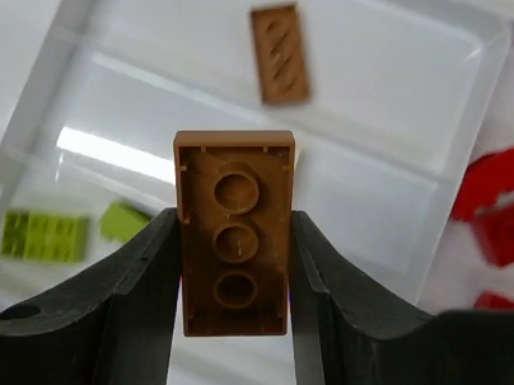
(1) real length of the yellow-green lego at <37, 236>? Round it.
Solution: Best guess, 5 centimetres.
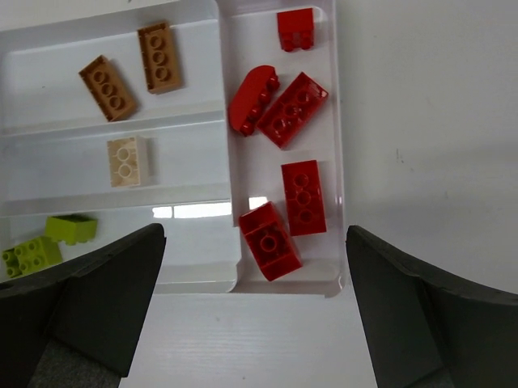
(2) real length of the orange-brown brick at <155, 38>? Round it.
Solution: Best guess, 7 centimetres.
